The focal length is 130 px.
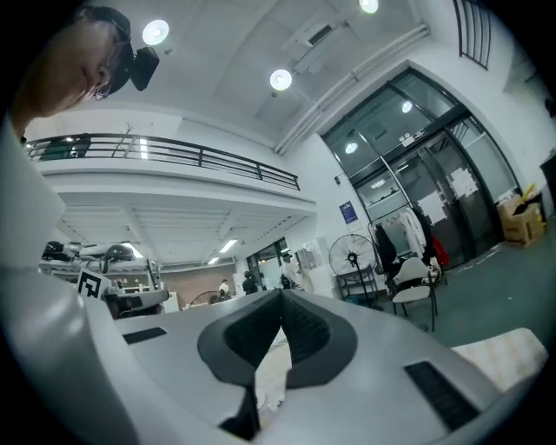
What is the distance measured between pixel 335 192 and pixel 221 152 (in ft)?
9.640

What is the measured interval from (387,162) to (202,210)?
4.329 m

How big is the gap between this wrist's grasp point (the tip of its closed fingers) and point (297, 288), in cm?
320.8

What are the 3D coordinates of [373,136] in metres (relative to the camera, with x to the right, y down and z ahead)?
(2.475, -2.366, 2.671)

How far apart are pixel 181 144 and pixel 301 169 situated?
11.005ft

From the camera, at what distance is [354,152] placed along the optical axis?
10.169 feet

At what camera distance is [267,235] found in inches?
206.92

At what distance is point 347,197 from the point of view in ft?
9.796

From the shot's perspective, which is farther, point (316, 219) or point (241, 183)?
point (316, 219)

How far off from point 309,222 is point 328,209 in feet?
2.282

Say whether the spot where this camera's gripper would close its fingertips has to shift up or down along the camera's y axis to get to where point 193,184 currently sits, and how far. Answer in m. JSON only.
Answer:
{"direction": "up", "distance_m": 0.663}

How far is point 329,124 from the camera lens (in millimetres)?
3378

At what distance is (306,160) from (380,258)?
3441 millimetres

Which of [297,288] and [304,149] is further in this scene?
[304,149]

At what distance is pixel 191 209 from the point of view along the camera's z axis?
234.6 cm

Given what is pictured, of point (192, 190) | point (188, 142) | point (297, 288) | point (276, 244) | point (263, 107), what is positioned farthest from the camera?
point (276, 244)

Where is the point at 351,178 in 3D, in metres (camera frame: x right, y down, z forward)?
(1.851, -1.236, 3.113)

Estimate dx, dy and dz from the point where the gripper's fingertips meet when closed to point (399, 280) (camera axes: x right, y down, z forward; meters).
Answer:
(1.638, 0.706, 1.263)

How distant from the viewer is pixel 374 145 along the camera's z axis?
2.679m

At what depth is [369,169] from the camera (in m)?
2.752

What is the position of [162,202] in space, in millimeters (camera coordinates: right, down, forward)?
(-1697, -323, 1492)

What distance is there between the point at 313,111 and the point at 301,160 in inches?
61.53

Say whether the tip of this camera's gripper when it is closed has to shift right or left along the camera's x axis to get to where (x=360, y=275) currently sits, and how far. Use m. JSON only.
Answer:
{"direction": "right", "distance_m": 1.429}

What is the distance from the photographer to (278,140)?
444.2 cm

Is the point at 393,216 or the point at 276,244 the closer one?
the point at 393,216

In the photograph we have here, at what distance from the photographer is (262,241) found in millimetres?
5509

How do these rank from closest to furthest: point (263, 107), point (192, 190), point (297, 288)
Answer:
point (192, 190), point (297, 288), point (263, 107)
